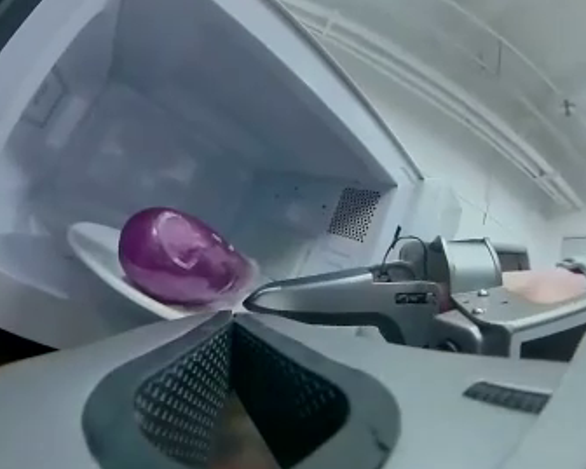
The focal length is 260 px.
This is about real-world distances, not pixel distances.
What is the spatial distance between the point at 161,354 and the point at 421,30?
3.015m

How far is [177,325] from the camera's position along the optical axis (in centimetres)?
9.4

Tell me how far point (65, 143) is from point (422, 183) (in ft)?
1.389

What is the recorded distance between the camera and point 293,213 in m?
0.337

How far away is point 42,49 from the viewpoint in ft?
0.203

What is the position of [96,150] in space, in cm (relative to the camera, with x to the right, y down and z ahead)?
(-25.9, -10.4, 27.6)

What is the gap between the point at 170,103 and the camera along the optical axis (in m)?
0.295

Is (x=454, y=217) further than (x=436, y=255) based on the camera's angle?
Yes

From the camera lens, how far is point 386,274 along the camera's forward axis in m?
0.167

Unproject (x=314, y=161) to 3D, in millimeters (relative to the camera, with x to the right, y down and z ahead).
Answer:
(25, -80, 285)

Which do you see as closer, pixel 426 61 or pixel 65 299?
pixel 65 299

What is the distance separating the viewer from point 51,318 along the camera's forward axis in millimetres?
95

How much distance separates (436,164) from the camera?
8.446 ft

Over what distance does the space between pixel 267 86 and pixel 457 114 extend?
2.818 metres

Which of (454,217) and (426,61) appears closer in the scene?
(454,217)

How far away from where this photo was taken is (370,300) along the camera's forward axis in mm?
159

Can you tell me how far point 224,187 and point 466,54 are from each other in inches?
115.91
